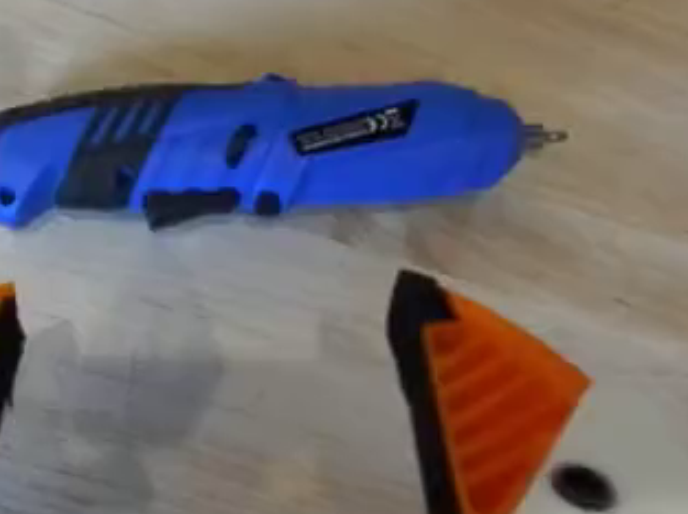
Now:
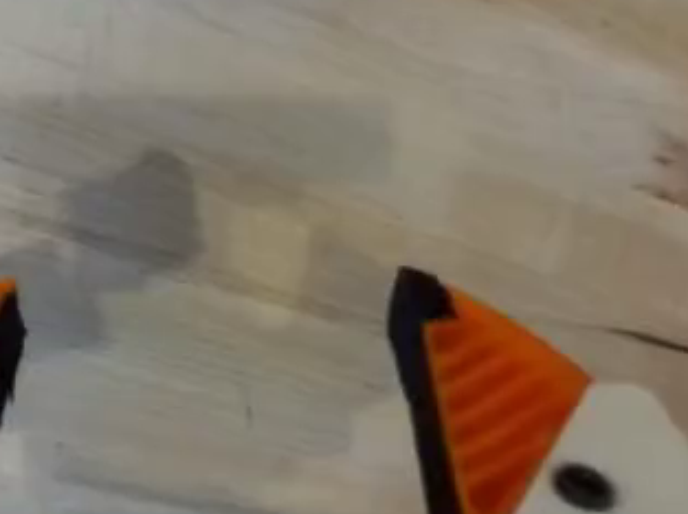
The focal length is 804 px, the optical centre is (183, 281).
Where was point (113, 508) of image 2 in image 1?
out of view
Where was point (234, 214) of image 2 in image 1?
[283, 511]
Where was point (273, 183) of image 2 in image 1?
[320, 477]
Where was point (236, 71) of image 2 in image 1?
[273, 372]
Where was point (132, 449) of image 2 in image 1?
out of view
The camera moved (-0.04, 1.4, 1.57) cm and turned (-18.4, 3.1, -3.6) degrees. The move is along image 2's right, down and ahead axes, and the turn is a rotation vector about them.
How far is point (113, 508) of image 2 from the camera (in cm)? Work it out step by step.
In image 1: out of view, so can't triangulate
Depth ≈ 31.4 cm
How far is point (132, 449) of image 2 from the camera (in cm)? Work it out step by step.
In image 1: out of view, so can't triangulate
Depth ≈ 31.2 cm
